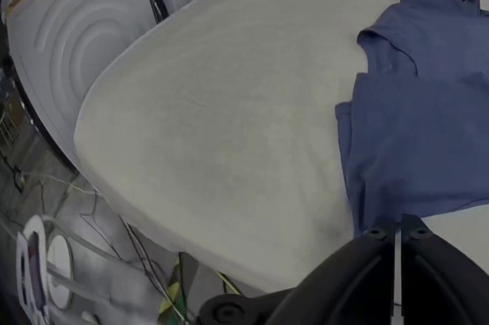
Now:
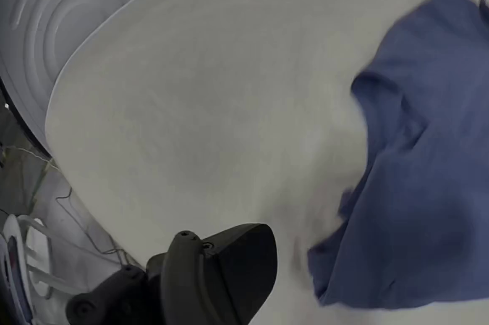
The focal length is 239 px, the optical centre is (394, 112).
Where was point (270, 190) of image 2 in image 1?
[278, 144]
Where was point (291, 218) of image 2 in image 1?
[293, 162]
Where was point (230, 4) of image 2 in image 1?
[243, 24]
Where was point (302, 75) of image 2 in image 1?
[305, 68]
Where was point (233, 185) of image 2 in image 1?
[249, 144]
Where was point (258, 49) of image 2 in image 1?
[269, 53]
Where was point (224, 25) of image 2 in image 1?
[240, 39]
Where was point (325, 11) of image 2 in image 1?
[323, 22]
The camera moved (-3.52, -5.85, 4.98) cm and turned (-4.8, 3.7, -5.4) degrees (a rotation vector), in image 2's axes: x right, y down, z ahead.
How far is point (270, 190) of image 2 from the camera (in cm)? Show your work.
Match in image 1: (278, 144)
Lens distortion: too large to triangulate
Depth by eye ≈ 16.5 cm
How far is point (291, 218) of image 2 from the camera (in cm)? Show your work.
Match in image 1: (293, 162)
Lens distortion: too large to triangulate
Depth by eye ≈ 15.6 cm
